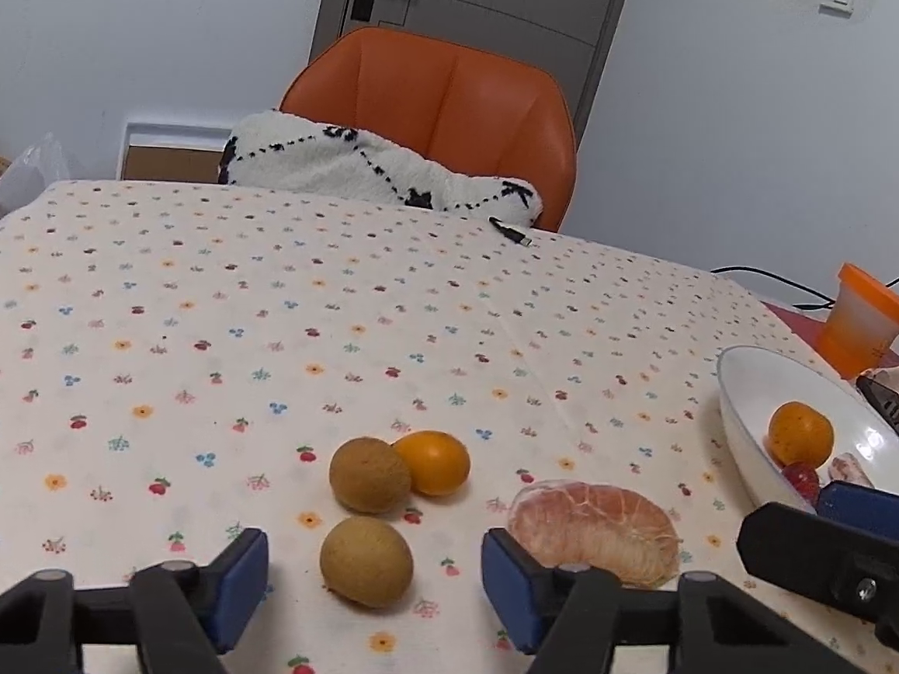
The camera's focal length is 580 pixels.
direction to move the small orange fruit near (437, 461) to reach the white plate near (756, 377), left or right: right
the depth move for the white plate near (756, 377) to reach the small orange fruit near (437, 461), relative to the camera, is closer
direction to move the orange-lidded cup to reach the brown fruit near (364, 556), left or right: left
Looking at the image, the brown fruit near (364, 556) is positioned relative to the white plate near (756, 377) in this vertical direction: down.
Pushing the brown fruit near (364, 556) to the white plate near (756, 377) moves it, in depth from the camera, farther
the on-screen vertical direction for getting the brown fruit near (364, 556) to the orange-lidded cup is up
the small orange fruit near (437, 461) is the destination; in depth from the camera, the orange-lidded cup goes closer
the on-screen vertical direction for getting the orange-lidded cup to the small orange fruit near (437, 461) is down
